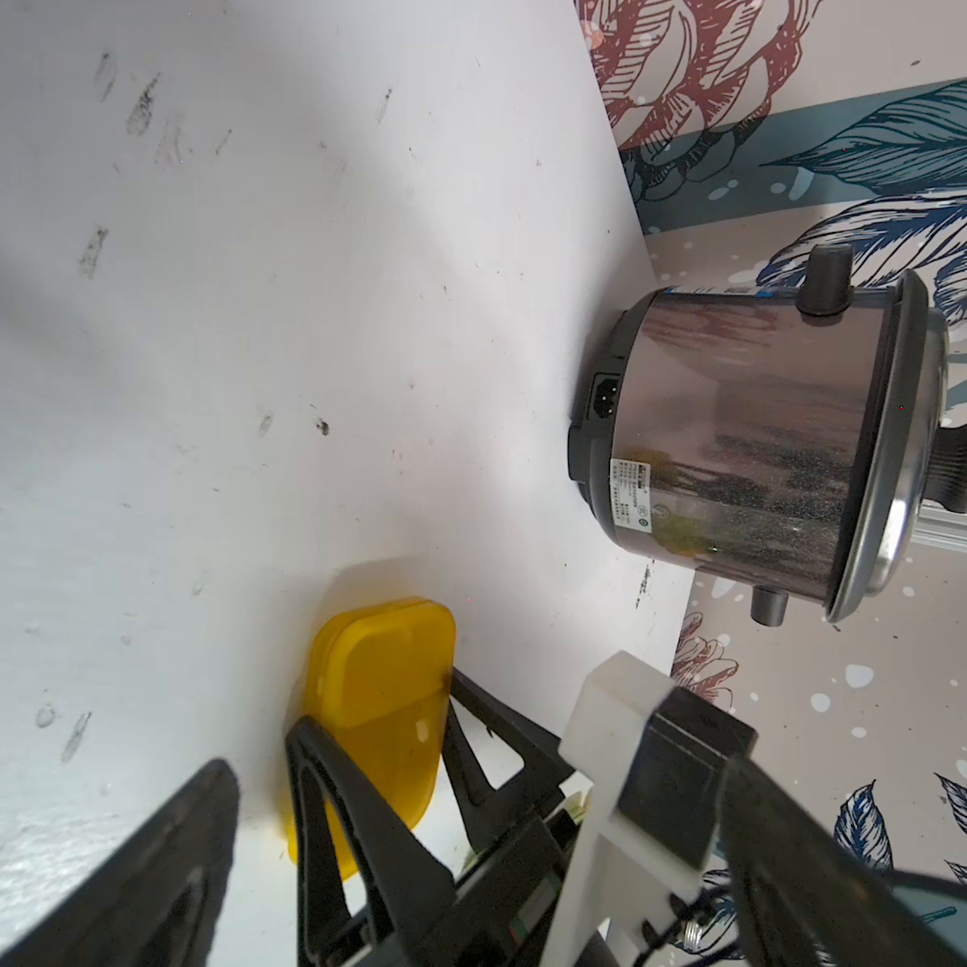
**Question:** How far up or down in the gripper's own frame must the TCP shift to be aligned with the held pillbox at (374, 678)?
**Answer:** The gripper should go 3.0 in down.

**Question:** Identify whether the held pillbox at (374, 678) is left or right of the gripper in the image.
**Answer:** Left for the held pillbox at (374, 678).

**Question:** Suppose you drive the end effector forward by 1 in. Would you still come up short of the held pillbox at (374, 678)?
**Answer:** Yes.

